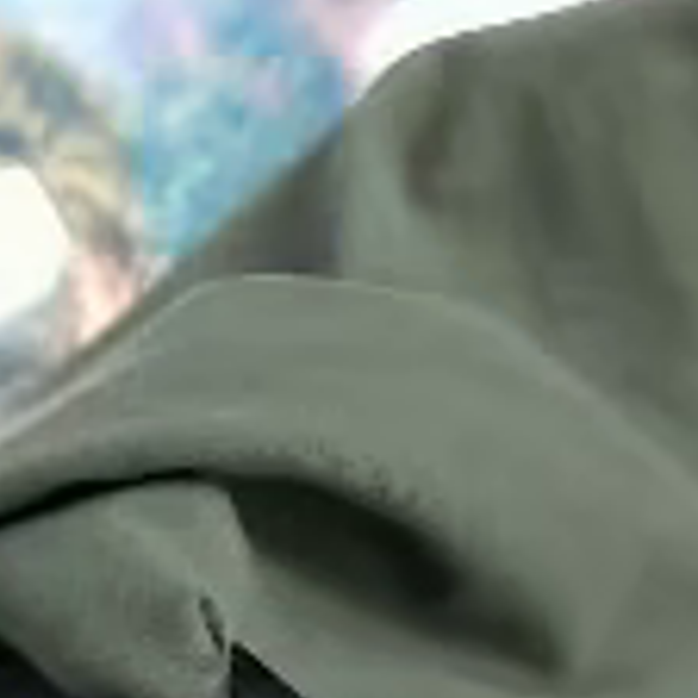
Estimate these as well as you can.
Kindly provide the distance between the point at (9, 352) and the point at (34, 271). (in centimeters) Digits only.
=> 3.3
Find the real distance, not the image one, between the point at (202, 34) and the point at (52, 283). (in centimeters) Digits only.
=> 13.4
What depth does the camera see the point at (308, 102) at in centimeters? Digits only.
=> 61.4
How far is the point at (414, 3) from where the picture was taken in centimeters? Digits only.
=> 66.0
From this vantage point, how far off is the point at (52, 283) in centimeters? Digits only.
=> 52.4
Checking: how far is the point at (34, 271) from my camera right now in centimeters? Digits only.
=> 52.2
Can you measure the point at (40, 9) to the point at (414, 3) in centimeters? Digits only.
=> 17.2
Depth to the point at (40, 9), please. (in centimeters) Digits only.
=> 56.4
